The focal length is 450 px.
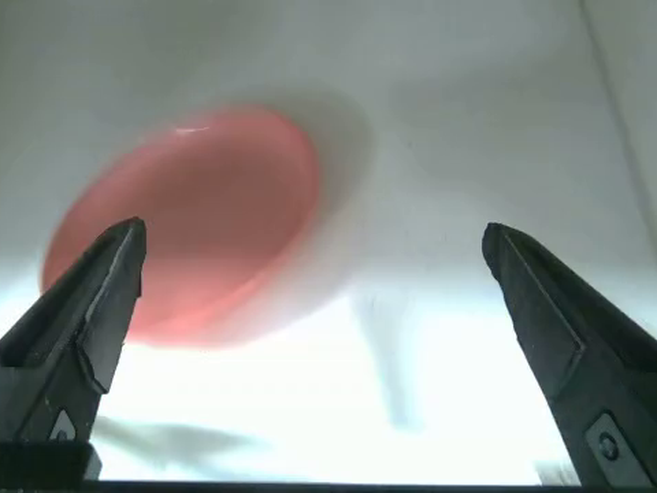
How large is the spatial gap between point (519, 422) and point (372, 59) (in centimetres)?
27.1

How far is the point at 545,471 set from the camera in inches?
7.26

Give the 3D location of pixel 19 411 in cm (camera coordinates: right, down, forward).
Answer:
(-4.6, 2.5, 6.2)

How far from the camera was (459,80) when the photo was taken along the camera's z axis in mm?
317

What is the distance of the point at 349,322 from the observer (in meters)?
0.23

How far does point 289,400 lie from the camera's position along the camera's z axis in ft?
0.70

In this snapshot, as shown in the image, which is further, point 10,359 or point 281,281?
point 281,281

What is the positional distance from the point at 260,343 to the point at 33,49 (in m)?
0.44

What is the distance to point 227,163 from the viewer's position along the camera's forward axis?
1.008 feet

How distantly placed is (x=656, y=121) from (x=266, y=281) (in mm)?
212

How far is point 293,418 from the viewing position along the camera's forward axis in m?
0.21

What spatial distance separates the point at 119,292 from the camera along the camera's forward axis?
10.1 centimetres

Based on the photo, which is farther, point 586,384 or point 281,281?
point 281,281

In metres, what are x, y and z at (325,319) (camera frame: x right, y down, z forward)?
(-0.003, 0.038, 0.231)

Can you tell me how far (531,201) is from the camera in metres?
0.25

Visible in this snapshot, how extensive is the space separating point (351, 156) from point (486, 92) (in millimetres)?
101

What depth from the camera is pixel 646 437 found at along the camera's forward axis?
0.237 ft

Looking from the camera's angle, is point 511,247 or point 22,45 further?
point 22,45

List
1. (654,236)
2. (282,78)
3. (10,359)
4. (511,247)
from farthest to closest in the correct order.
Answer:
(282,78)
(654,236)
(511,247)
(10,359)

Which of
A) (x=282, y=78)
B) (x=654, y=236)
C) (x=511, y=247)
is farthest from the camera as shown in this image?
(x=282, y=78)

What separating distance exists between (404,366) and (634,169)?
0.536 feet

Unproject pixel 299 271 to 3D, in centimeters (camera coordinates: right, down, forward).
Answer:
(-1.7, 1.4, 24.9)

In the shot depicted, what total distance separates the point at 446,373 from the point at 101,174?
279mm
